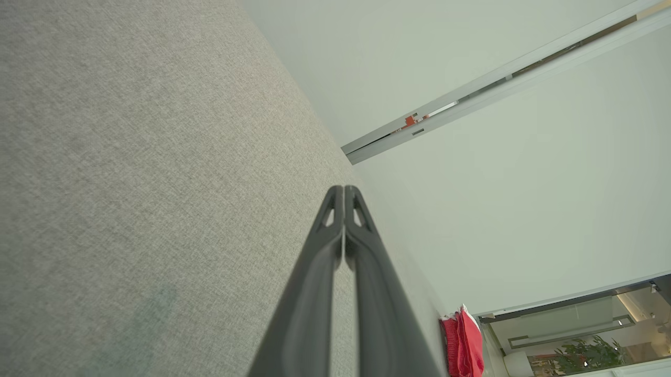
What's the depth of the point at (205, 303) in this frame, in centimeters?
Approximately 15.7 centimeters
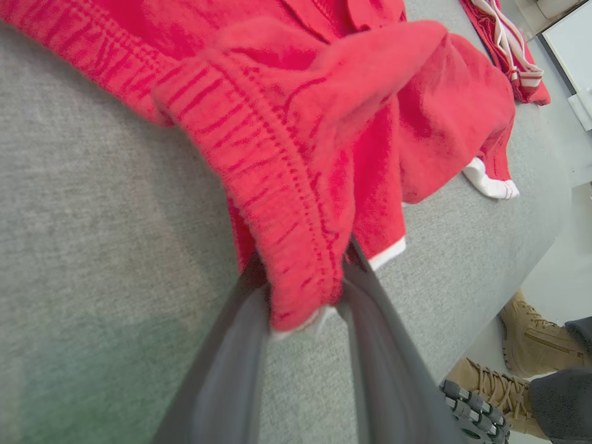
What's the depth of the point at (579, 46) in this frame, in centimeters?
Approximately 239.5 centimeters
